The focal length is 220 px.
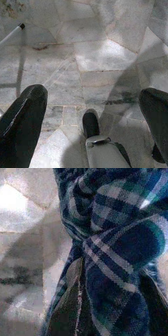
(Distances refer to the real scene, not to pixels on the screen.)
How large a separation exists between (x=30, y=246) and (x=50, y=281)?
119mm

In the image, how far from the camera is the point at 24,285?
2.076ft

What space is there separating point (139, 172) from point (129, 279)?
1.36 inches

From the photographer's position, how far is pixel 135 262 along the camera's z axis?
62 mm

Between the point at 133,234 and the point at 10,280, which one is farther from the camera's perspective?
the point at 10,280

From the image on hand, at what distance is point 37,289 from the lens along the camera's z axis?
0.630 metres

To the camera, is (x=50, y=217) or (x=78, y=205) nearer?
(x=78, y=205)

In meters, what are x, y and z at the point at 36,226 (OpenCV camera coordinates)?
(-0.139, -0.077, 0.656)

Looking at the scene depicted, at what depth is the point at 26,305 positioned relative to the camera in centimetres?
62.4

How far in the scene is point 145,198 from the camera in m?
0.066

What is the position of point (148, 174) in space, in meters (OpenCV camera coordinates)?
(0.020, -0.024, 0.069)

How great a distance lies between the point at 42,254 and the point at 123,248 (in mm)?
596

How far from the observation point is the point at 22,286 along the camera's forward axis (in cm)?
63.3

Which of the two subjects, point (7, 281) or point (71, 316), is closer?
point (71, 316)

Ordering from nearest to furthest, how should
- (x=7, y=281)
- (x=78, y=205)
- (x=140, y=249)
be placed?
(x=140, y=249), (x=78, y=205), (x=7, y=281)

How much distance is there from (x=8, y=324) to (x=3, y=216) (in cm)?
31.4

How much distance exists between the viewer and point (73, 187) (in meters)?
0.102

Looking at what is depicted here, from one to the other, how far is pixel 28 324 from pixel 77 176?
579mm

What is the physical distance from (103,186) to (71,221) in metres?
0.028

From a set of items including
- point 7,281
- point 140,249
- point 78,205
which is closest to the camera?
point 140,249

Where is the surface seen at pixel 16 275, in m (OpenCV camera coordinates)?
(-0.193, 0.066, 0.638)

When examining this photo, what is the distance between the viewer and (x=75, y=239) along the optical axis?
106 millimetres

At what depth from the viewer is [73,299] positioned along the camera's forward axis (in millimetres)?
67
